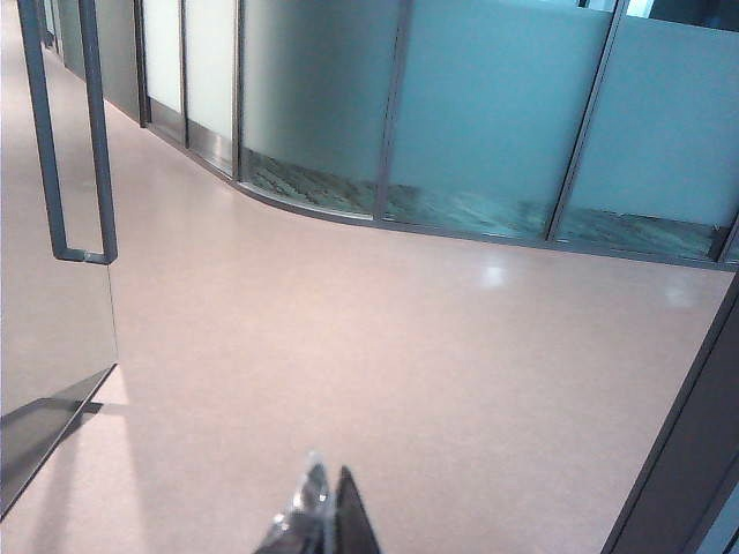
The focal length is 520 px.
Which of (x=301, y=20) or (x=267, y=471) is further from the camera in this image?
(x=301, y=20)

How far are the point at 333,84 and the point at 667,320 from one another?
1.843 meters

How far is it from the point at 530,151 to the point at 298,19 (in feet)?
4.204

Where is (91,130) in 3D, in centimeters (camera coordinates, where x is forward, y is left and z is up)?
(112.5, 61.4, 31.5)

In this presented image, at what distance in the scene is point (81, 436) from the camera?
1218 mm

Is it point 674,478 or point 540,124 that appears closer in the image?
point 674,478

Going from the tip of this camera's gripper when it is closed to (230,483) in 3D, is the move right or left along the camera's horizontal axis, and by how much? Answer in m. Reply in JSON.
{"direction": "left", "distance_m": 0.319}

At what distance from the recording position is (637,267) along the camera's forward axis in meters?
2.733

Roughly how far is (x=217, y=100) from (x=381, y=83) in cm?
104.2

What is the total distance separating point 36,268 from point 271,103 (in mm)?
1690

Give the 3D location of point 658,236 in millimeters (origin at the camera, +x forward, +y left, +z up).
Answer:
(2823, -1496, 227)

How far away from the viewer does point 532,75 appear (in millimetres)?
2463

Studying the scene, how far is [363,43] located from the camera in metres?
2.425

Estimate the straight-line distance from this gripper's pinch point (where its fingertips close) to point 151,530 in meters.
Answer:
1.129

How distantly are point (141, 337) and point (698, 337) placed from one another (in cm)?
206.6

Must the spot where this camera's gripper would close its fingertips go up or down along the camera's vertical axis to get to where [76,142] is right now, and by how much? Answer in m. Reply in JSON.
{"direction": "up", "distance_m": 0.337}

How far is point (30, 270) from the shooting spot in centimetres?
126.6

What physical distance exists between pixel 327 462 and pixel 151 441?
0.414 meters

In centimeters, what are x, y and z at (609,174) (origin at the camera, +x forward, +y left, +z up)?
(266.9, -116.5, 52.6)

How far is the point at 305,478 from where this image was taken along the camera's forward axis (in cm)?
119.1

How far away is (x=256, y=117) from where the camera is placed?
109.54 inches

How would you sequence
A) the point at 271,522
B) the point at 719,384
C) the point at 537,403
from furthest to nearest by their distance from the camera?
the point at 537,403, the point at 271,522, the point at 719,384

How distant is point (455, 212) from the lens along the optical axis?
9.097 ft

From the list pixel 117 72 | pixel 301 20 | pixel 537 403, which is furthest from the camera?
pixel 117 72

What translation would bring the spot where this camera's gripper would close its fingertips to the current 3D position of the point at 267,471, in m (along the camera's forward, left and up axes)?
(1.110, 0.247, -0.405)

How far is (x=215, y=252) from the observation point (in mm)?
2186

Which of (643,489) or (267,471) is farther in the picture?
(267,471)
